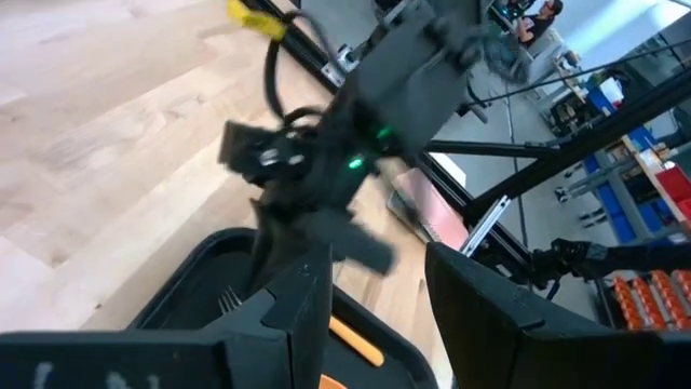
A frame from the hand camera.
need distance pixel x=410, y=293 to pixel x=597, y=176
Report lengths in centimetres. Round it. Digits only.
514

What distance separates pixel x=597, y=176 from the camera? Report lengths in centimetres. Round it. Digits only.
455

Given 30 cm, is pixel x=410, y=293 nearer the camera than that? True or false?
False

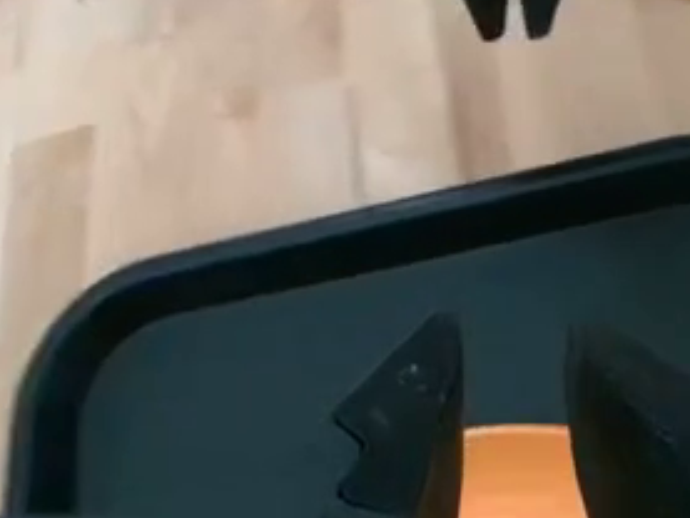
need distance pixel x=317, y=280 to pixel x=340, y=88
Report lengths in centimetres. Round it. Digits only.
10

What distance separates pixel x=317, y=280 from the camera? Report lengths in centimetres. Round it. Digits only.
36

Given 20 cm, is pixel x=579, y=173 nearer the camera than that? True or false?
False

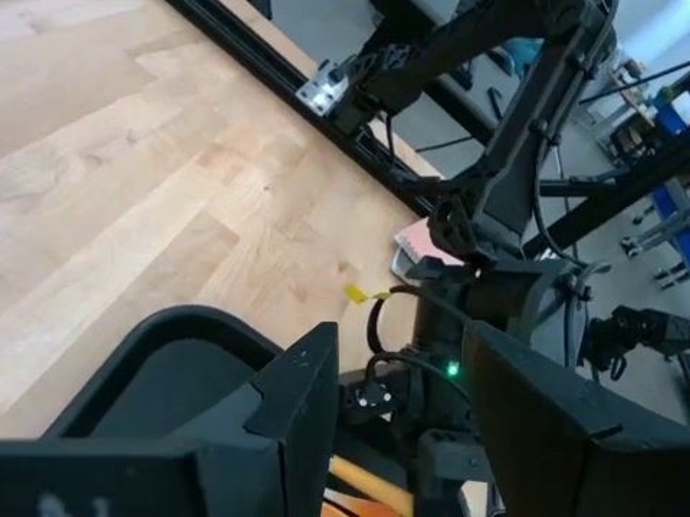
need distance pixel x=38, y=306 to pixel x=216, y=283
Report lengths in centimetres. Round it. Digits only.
14

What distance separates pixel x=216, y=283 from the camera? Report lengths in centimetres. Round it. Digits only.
44

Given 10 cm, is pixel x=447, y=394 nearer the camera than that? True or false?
False

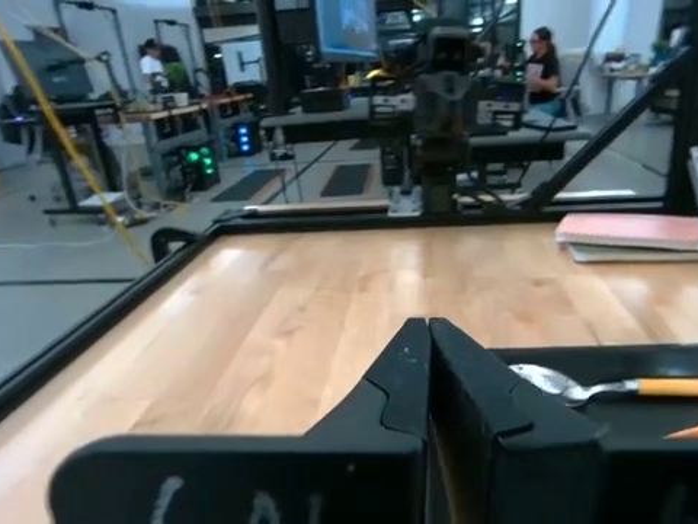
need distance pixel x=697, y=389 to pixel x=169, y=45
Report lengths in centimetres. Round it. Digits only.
553

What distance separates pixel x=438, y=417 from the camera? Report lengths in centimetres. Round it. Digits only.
9

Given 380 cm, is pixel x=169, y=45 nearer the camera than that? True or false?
False

